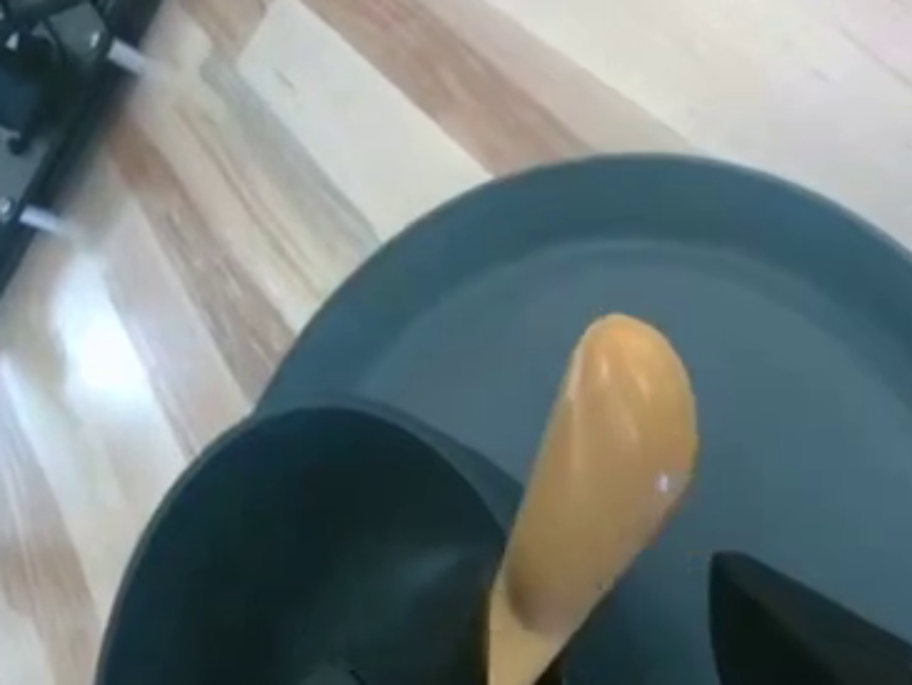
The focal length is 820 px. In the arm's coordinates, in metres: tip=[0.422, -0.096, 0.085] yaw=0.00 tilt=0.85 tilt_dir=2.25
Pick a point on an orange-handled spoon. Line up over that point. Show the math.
Orange-handled spoon: at (598, 463)
Going straight down, the gripper lands at: (601, 583)
Gap right in the image ≈ 0.019 m
Gap up in the image ≈ 0.007 m
Image right, in the arm's axes = (cos(yaw), sin(yaw)) = (cos(0.00), sin(0.00)) = (1.000, 0.000)
Image up, in the arm's axes = (-sin(yaw), cos(yaw)) = (0.000, 1.000)
Move = gap right · image right + gap up · image up = 0.019 · (1.000, 0.000) + 0.007 · (0.000, 1.000) = (0.019, 0.007) m
New position = tip + move = (0.422, -0.096) + (0.019, 0.007) = (0.441, -0.089) m
Length of the move = √(0.019² + 0.007²) = 0.02025 m
Lined up before moving (within 0.02 m)? 0.02025 ≥ 0.02, so no
